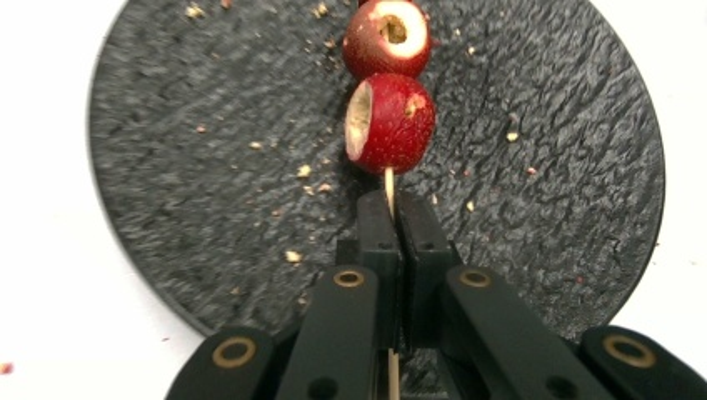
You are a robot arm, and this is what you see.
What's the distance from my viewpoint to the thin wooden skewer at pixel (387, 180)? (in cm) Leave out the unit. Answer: 9.9
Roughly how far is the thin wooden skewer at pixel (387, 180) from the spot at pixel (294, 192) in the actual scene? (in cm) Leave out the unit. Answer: 4.0
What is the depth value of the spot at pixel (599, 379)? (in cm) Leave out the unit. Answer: 5.4
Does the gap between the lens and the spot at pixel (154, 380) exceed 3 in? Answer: yes
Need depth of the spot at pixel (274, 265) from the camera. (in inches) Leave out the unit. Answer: 4.4
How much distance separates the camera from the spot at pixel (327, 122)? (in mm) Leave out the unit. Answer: 140
